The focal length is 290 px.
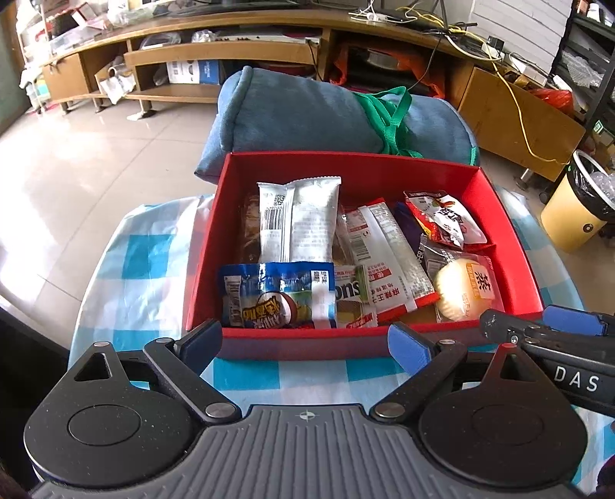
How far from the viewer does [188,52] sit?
0.643 meters

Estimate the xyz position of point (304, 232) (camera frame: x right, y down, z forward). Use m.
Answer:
(-0.002, -0.021, 0.221)

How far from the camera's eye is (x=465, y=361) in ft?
0.281

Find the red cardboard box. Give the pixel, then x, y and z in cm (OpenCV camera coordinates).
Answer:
(291, 345), at (-1.0, 5.7, 18.4)

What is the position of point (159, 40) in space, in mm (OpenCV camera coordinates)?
(-488, -723, 644)

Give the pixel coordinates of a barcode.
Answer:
[273,218]

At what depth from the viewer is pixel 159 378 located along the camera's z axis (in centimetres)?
7.7

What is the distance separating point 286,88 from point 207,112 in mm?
771

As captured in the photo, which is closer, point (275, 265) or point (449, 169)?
point (275, 265)

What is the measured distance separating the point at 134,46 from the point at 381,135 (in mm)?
967

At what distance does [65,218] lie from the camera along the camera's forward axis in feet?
2.063

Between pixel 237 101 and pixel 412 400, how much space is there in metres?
0.300

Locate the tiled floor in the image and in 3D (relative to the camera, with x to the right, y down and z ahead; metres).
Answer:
[77, 172], at (-0.816, -0.308, 0.743)

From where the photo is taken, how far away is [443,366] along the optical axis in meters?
0.079

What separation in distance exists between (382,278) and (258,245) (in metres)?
0.110

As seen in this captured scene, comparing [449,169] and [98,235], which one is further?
[98,235]

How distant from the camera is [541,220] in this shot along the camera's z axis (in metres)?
0.740

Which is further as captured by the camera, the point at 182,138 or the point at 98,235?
the point at 182,138

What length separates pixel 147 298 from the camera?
0.249 metres

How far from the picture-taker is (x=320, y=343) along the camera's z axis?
181mm
